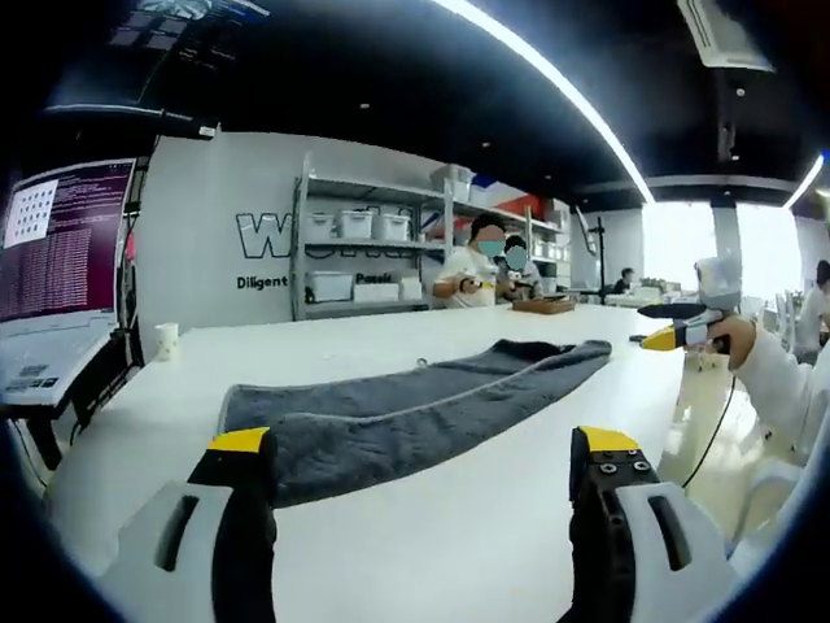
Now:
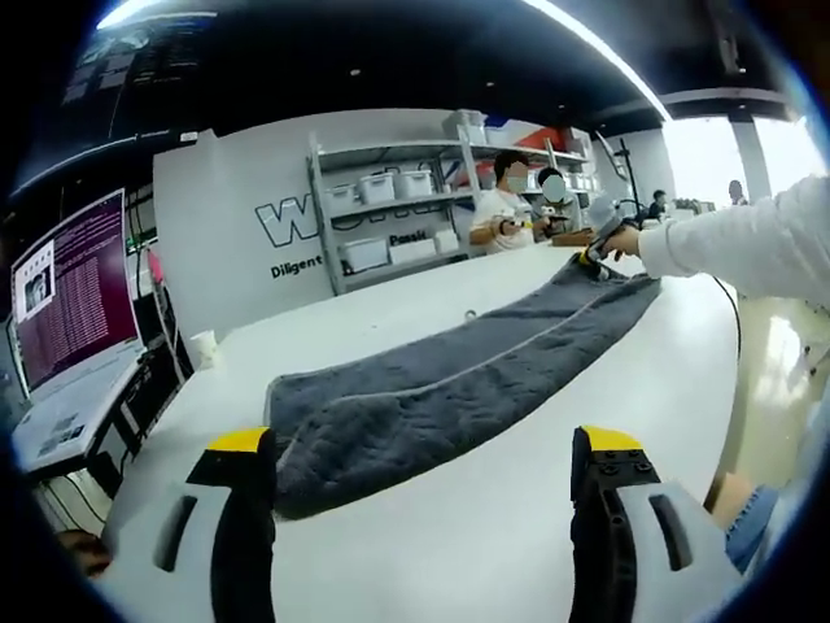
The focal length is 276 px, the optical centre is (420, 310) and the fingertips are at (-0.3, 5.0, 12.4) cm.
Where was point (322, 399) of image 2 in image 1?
[275, 412]
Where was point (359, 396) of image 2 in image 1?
[312, 415]
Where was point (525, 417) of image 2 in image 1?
[460, 454]
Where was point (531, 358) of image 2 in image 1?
[471, 407]
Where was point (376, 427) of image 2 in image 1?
[325, 444]
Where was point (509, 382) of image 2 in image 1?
[448, 424]
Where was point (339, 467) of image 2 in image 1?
[289, 473]
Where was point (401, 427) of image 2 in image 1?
[348, 448]
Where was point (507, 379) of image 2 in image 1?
[447, 422]
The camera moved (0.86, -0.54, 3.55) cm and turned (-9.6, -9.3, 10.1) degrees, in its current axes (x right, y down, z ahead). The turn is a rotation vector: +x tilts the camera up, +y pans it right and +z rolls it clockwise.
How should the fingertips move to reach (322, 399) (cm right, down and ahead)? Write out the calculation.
In image 1: (275, 412)
Lens distortion: too large to triangulate
Estimated depth ≈ 29.9 cm
Right of the camera ≈ -11.5 cm
Down from the camera ≈ 10.4 cm
From the fingertips = (right, down, depth) - fingertips = (-11.5, 10.4, 29.9) - (-0.3, 5.0, 12.4) = (-11.2, 5.4, 17.5) cm
If I closed now, would that point be between the fingertips? no
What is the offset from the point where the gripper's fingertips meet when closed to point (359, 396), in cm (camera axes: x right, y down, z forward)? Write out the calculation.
In image 1: (312, 415)
Lens distortion: too large to triangulate
Estimated depth ≈ 24.4 cm
Right of the camera ≈ -5.7 cm
Down from the camera ≈ 8.0 cm
From the fingertips = (right, down, depth) - fingertips = (-5.7, 8.0, 24.4) - (-0.3, 5.0, 12.4) = (-5.4, 3.0, 12.0) cm
If I closed now, would that point be between the fingertips? no
